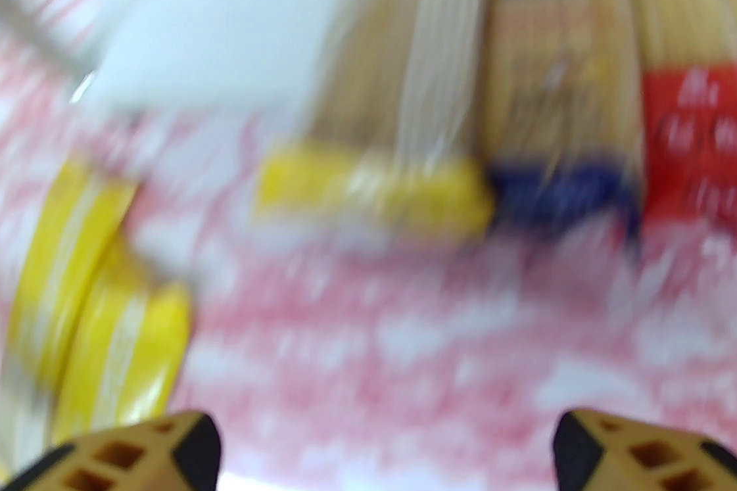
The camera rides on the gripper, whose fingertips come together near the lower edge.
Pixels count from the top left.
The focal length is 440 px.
1. Estimate the sideways and vertical offset of the red pack located at <707, 169> from the gripper's line of sight.
right: 12.1 cm, up: 4.5 cm
2. What side-to-side motion aligns the claw with the yellow PASTATIME spaghetti pack located at <87, 205>?
left: 19.9 cm
3. how far forward must the claw go to be level with the red pack located at <707, 169>
7.1 cm
4. How far ahead of your fingertips is the yellow PASTATIME spaghetti pack located at <87, 205>, counting only the way the gripper faces?
16.1 cm
